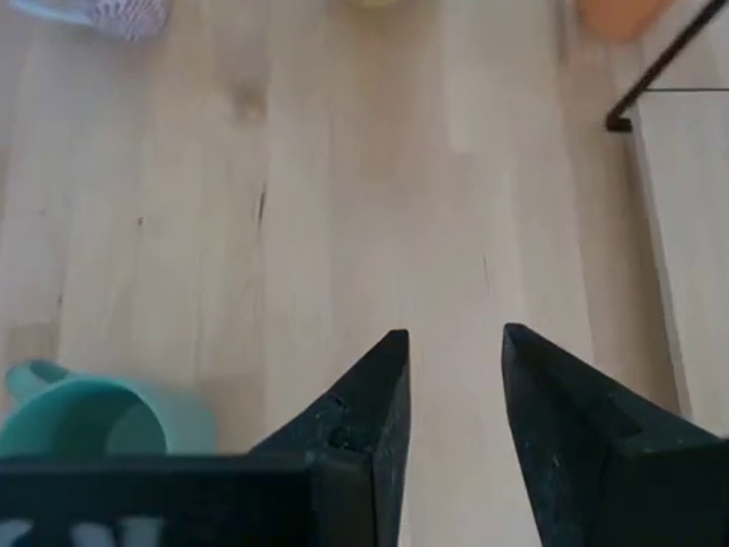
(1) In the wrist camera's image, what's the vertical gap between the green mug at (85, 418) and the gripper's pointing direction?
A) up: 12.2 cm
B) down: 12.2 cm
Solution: B
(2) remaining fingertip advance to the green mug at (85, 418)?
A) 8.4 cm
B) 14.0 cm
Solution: B
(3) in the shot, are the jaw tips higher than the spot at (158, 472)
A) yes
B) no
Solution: A
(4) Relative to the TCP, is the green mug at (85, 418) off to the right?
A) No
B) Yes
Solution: A
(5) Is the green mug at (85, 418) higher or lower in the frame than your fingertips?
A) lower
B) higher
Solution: A
